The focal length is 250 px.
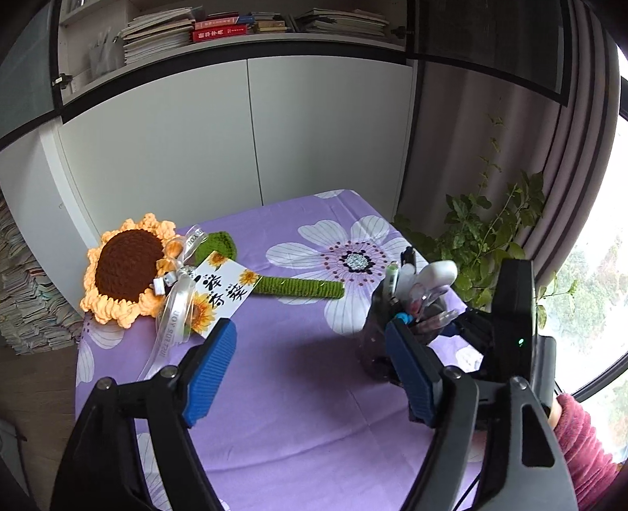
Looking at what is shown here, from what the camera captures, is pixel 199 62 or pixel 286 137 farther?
pixel 286 137

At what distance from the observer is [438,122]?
0.669 meters

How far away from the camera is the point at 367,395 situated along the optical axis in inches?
8.92

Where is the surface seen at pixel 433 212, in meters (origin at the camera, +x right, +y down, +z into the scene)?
(0.449, -0.163, 0.847)

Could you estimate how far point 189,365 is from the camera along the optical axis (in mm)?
78

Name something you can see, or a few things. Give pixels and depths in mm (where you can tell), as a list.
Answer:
- leafy plant (486,236)
- pink sleeve (582,449)
- cup (373,337): 200 mm
- card (220,292): 293 mm
- crocheted sunflower (128,272): 267 mm
- green stem (300,287): 312 mm

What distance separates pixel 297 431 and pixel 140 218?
652 millimetres

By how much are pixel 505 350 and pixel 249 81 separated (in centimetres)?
65.2

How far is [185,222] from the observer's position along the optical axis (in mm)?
636

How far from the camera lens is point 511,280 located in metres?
0.126

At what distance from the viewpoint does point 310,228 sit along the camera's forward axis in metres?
0.435

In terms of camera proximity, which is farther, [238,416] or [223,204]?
[223,204]

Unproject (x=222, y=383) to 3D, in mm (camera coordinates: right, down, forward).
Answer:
(-101, 141, 234)

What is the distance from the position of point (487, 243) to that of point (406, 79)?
0.558 metres

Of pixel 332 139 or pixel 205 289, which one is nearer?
pixel 205 289

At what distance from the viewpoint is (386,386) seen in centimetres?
23.2

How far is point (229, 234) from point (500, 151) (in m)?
0.696

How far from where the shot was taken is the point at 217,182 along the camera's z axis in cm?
60.8
